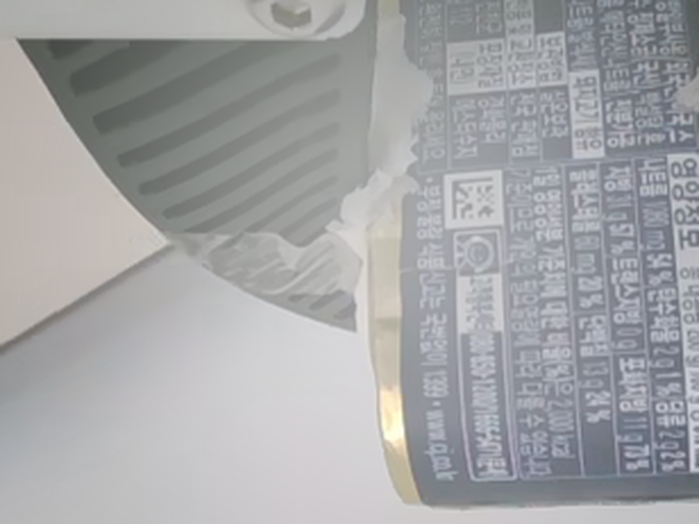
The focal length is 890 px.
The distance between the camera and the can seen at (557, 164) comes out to 0.099 metres.
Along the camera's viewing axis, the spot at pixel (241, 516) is 0.417 metres out.
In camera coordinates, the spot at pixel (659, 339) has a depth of 0.092 metres.
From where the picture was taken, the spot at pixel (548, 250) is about 0.097 metres away.
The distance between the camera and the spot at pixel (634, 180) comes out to 0.096 metres.
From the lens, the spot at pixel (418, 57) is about 0.108 metres away.
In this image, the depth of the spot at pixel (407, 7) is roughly 0.110 metres.
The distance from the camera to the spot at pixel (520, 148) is 0.101 metres.
